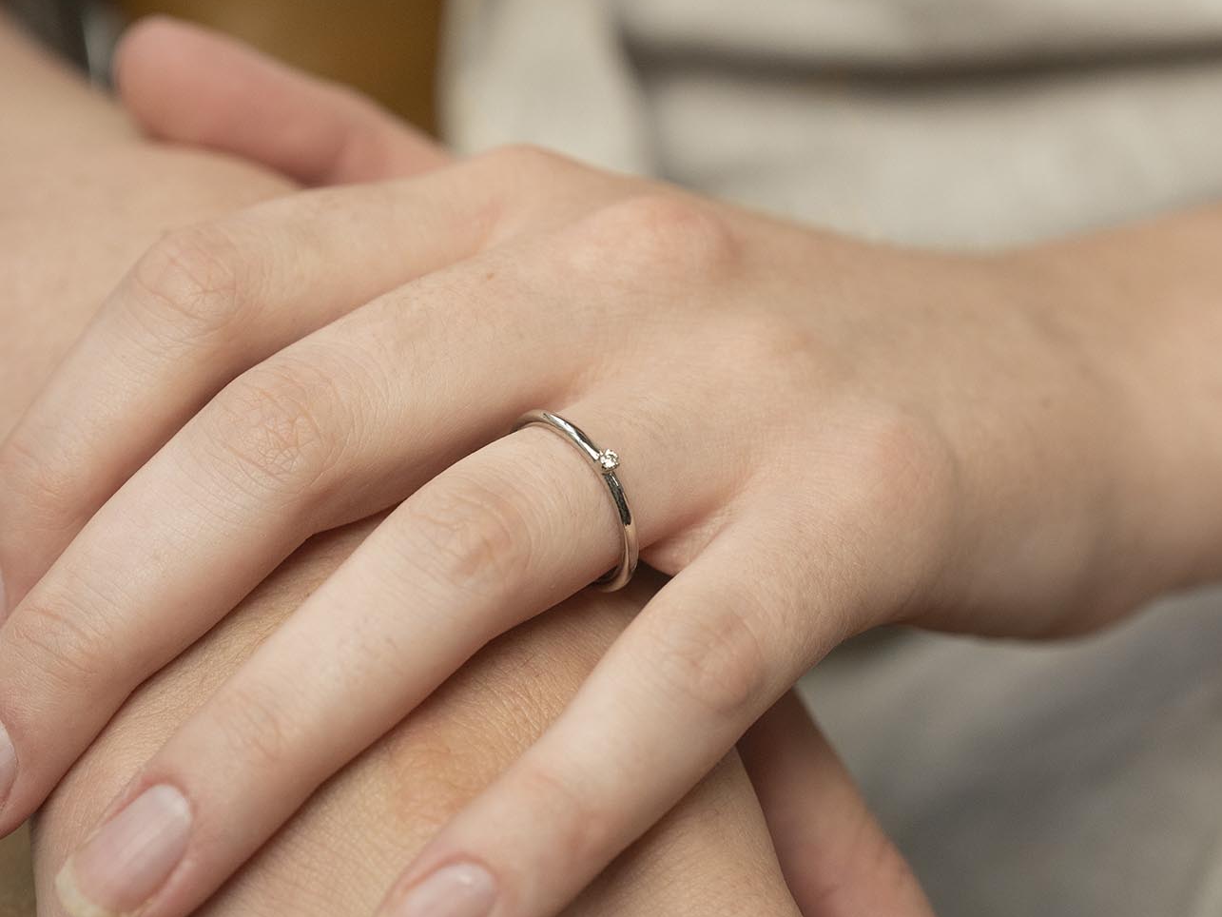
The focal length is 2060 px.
[INFO] real distance the ring at (611, 484) to the spot at pixel (1104, 271): 8.7 cm
[INFO] Distance (the spot at pixel (816, 528), the spot at pixel (718, 455)): 1.2 cm
[INFO] depth of the ring at (611, 484): 19.7 cm
[INFO] distant one of the spot at pixel (820, 838), the spot at pixel (1104, 271): the spot at pixel (1104, 271)
[INFO] sensor-to-spot at pixel (816, 528) distance: 20.0 cm
[INFO] lens-to-spot at pixel (718, 455) distance: 20.3 cm
